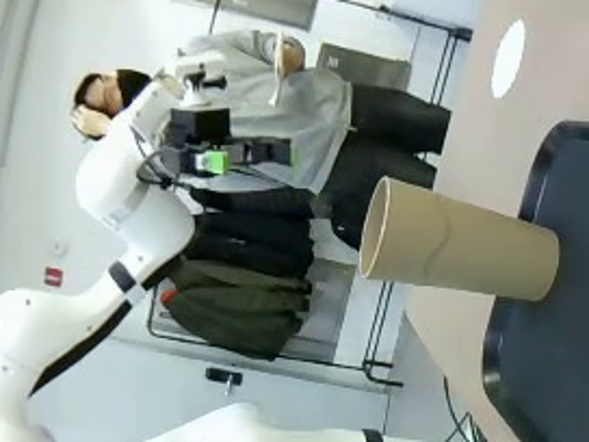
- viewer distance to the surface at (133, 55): 422.5 centimetres
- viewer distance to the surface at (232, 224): 423.2 centimetres
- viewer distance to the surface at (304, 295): 435.5 centimetres
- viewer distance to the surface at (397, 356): 457.1 centimetres
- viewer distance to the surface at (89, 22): 417.0 centimetres
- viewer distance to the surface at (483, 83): 99.1 centimetres
